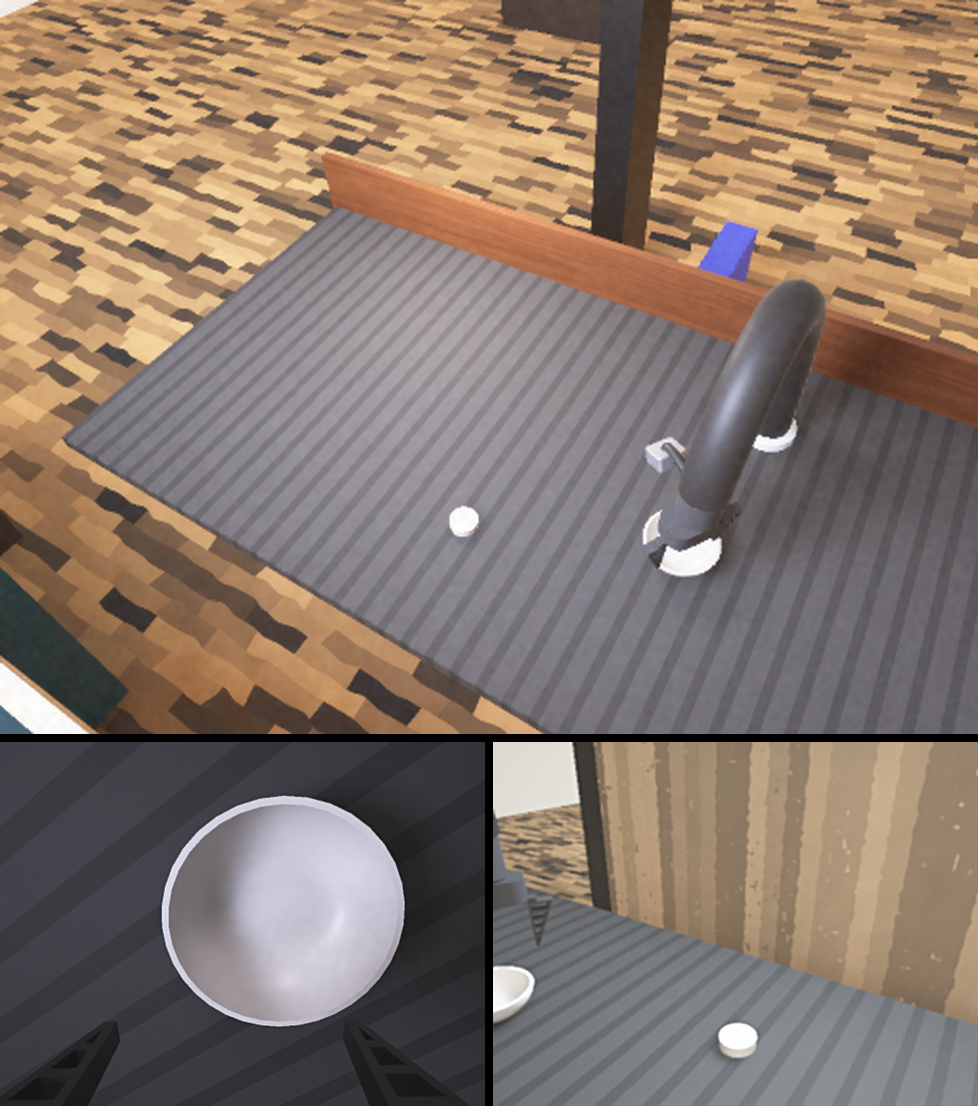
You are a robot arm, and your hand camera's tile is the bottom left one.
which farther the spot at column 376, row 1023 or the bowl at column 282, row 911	spot at column 376, row 1023
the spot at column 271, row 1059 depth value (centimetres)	21.5
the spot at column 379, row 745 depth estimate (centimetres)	15.2
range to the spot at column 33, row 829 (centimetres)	17.0
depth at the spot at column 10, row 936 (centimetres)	19.1
